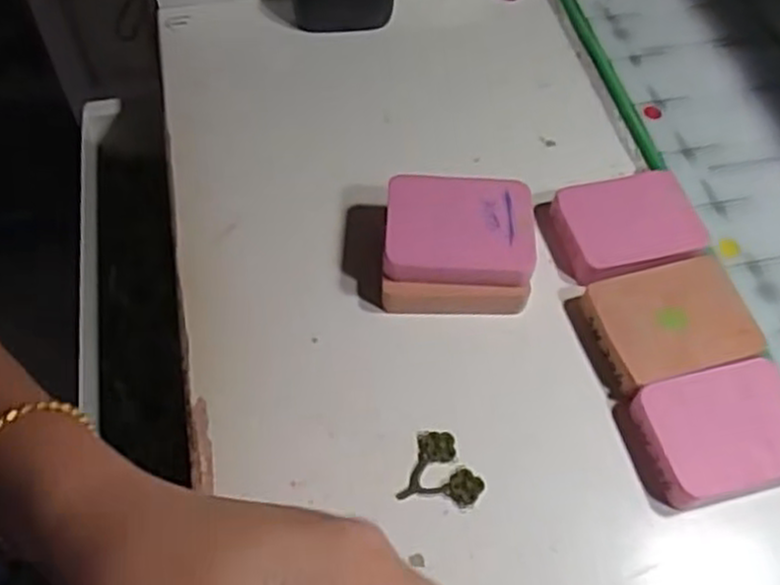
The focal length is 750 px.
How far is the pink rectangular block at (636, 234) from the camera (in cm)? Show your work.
Opposite edges: (547, 245), (692, 206)
Physical size ≈ 7.6 cm
Size in pixels = √((692 - 547)² + (245 - 206)²) = 150 px
Depth = focal length × physical size / size in pixels = 750 × 7.6 / 150 = 38.0 cm
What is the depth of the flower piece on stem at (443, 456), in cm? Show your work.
Opposite edges: (396, 493), (482, 493)
Physical size ≈ 3.6 cm
Size in pixels = 482 - 396 = 86 px
Depth = focal length × physical size / size in pixels = 750 × 3.6 / 86 = 31.4 cm
